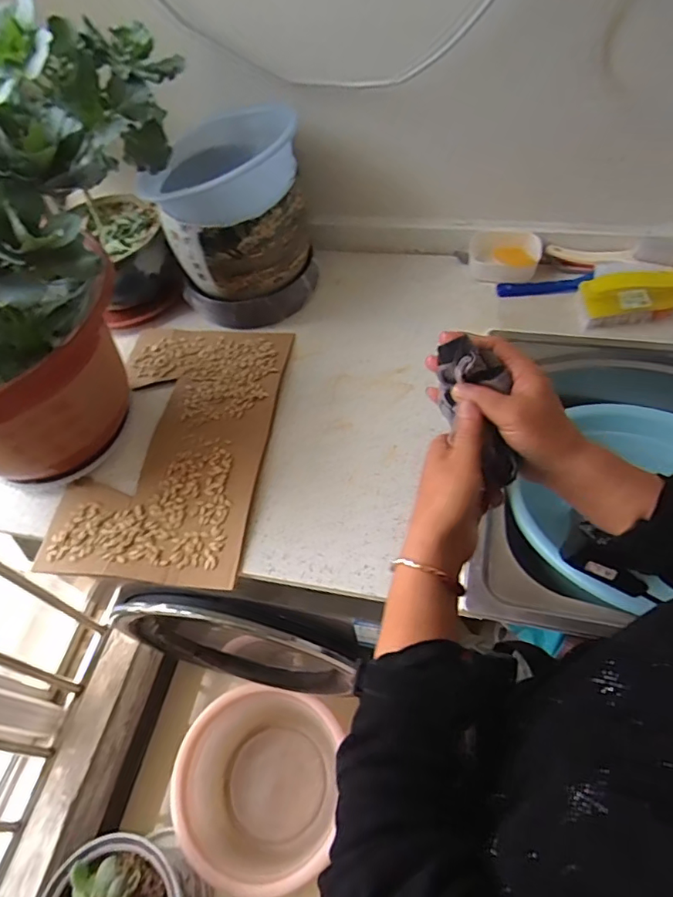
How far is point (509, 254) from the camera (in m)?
0.802
